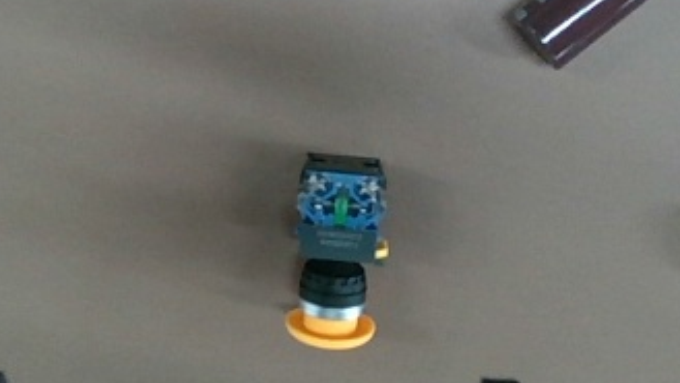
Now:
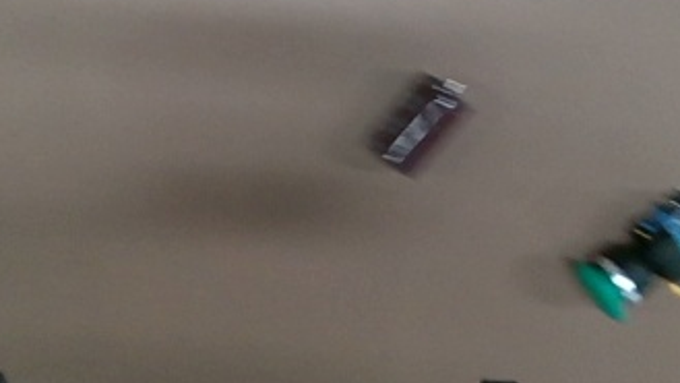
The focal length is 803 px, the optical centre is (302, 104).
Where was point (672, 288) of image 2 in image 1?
out of view
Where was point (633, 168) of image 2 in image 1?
out of view
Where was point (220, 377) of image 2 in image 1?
[251, 290]
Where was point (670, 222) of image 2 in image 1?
out of view
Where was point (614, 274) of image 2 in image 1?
out of view
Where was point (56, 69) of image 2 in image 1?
out of view
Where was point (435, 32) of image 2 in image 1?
out of view
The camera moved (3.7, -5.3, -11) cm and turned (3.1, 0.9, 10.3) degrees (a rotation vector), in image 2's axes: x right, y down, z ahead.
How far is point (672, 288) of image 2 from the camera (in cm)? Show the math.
Same point in image 1: out of view, so can't triangulate
Estimated depth ~ 46.9 cm
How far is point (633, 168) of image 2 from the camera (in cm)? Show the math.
Same point in image 1: out of view, so can't triangulate
Estimated depth ~ 45.7 cm
